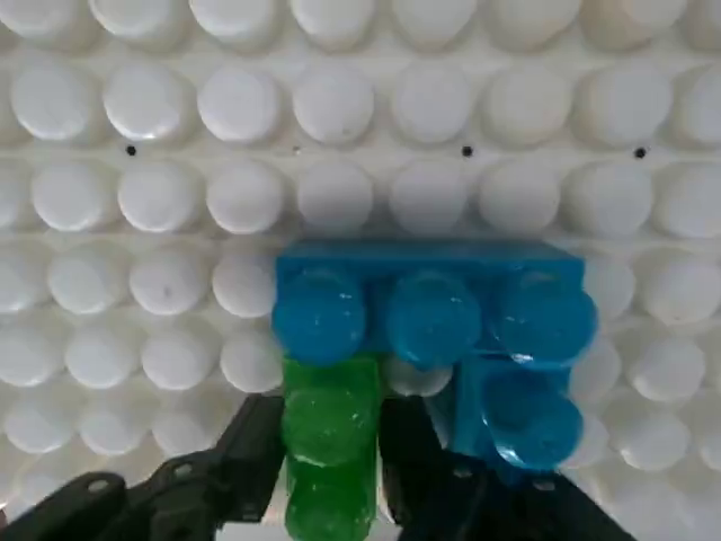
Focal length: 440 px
### Please compare the green block @ column 330, row 433 and the spot at column 240, row 29 and say which is nearer to the camera.
The green block @ column 330, row 433

### What is the distance between the camera and the spot at column 293, row 265, in mm?
Approximately 136 mm

### what is distance of the spot at column 592, row 246 to the camera
(Unit: mm)
Approximately 156 mm

### Need depth of the spot at column 670, row 272 from the camera. (Unit: mm)
Approximately 157 mm

### Is the gap between the camera and the spot at column 646, row 405 smaller than 300 mm?
Yes

